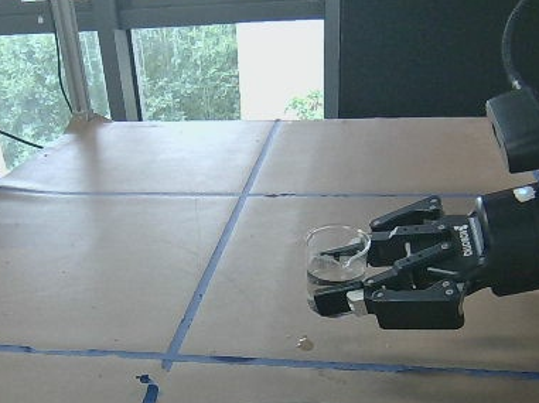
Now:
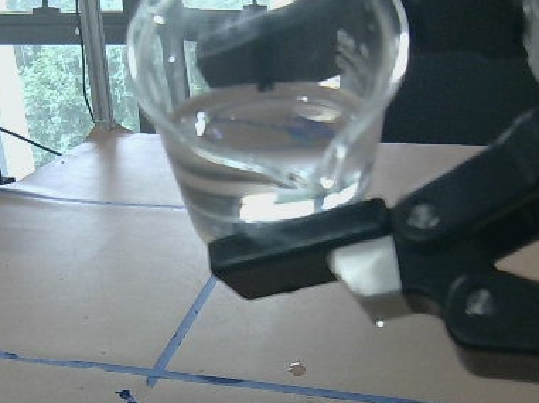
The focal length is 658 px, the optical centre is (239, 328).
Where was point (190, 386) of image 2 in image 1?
[205, 367]
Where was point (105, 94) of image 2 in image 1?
[81, 83]
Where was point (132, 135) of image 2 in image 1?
[111, 123]
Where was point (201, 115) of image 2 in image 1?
moved
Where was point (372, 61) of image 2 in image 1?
moved
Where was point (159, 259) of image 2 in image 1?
[156, 246]
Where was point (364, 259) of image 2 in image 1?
moved
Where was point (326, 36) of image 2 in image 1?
moved
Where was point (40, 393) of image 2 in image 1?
[60, 383]
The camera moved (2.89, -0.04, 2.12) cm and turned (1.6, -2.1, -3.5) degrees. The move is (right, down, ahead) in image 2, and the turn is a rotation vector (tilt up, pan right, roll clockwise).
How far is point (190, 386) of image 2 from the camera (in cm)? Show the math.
In image 1: (205, 367)
Lens distortion: small
Corrected for the turn = (205, 367) rotated by (-1.6, 2.1, 3.5) degrees = (226, 384)
Disparity in x = 226 - 190 = 36 px
Pixels from centre = 226 - 239 = -13 px
Depth = (focal length × move right - pixels from centre × move ahead) / disparity = (658 × 2.89 - (-13) × 2.12) / 36 = (1901.62 - (-27.56)) / 36 = 1929.18 / 36 = 53.6 cm
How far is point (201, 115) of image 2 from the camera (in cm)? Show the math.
In image 1: it moved, so can't triangulate
Depth ≈ 14.7 cm
